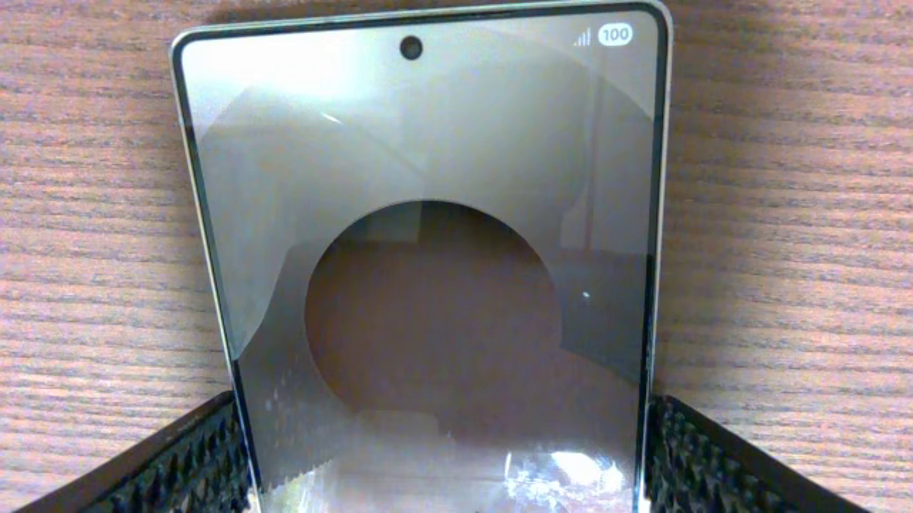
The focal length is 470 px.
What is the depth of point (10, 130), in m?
0.085
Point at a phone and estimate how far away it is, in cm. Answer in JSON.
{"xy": [425, 144], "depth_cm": 7.4}
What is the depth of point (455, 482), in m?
0.090
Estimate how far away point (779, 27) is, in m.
0.078
